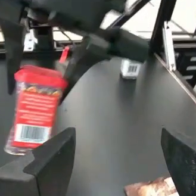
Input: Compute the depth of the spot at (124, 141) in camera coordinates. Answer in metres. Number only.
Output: 0.368
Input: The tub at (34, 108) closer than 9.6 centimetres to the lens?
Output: no
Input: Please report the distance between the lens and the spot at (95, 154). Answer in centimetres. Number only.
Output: 34.2
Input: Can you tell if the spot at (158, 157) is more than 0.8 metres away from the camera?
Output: no
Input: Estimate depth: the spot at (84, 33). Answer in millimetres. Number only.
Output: 187
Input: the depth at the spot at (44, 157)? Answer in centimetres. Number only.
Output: 6.9
